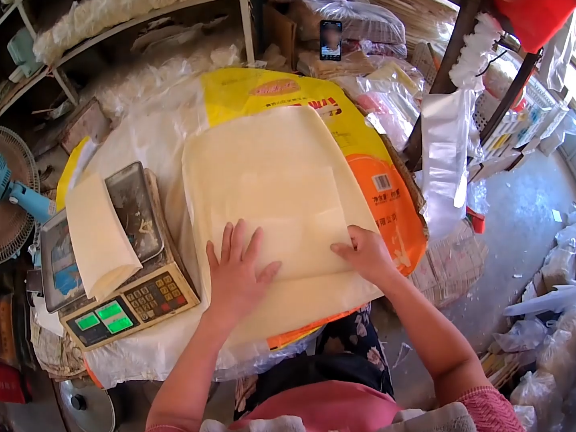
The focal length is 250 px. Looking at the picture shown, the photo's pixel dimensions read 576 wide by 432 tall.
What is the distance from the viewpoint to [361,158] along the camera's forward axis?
0.56 metres

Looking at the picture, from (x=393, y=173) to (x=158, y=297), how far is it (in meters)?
0.57

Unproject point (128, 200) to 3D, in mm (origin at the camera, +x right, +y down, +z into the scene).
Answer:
(-320, -35, 424)

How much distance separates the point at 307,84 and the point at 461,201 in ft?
1.89

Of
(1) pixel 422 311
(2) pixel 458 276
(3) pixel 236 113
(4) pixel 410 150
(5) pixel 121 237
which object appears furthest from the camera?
(2) pixel 458 276

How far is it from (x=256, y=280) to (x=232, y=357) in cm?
17.2

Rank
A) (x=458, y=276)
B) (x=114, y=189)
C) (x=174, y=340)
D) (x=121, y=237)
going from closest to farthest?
1. (x=121, y=237)
2. (x=174, y=340)
3. (x=114, y=189)
4. (x=458, y=276)

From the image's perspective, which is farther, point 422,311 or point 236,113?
point 236,113

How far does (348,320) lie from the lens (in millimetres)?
498

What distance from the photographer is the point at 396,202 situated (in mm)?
540

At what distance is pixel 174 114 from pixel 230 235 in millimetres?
492

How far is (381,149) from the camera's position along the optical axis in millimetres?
581

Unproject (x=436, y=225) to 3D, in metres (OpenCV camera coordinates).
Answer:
(0.291, 0.016, 0.421)

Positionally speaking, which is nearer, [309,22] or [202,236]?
[202,236]

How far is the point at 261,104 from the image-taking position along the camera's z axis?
661mm

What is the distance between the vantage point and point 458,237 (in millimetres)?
919

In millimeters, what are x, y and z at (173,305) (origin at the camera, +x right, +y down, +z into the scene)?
(-216, 168, 410)

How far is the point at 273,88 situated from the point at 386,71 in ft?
1.37

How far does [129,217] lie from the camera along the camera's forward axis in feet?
1.35

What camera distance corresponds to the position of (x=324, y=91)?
68.9 centimetres

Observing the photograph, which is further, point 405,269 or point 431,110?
point 405,269

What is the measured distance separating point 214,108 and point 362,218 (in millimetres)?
515

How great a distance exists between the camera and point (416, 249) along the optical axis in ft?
1.60
